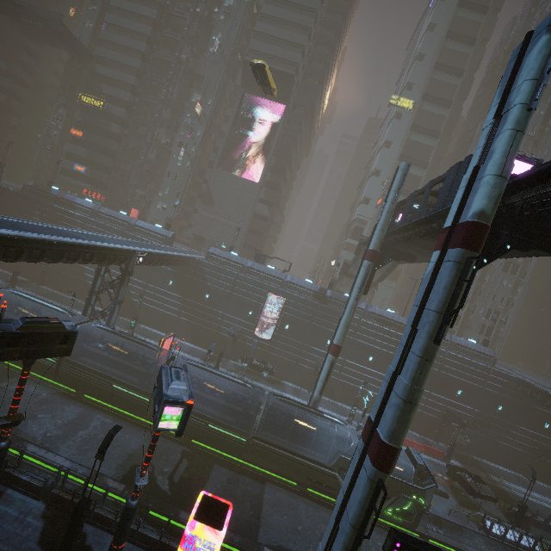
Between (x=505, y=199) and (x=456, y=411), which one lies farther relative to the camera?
(x=456, y=411)

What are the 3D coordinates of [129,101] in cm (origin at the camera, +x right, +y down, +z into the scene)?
(-2634, -3146, 4972)

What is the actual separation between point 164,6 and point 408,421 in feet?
234

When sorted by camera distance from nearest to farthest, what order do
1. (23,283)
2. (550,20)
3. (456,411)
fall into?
1. (550,20)
2. (456,411)
3. (23,283)

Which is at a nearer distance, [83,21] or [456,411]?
[456,411]

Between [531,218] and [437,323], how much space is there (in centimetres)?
542

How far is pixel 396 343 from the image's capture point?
37.2 m

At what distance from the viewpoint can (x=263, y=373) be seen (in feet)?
118

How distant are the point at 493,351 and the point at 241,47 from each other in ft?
216

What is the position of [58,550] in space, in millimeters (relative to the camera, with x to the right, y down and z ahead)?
(-9450, 11958, 11977)

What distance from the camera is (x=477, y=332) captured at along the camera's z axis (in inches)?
1965

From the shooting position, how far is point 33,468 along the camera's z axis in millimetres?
16219

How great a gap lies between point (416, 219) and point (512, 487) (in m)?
36.5

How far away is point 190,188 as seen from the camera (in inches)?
2149

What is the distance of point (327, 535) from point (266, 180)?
164 ft

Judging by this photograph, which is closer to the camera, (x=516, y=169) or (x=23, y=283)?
(x=516, y=169)

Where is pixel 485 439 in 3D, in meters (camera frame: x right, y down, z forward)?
(27.91, 21.75, 36.53)

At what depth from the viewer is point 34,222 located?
19266mm

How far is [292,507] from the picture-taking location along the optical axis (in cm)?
2006

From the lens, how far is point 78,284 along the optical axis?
40.9 m

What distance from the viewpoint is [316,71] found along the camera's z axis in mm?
51000

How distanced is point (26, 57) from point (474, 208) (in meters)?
82.2

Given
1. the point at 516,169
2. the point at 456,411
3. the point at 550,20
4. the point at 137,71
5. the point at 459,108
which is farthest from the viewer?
the point at 459,108
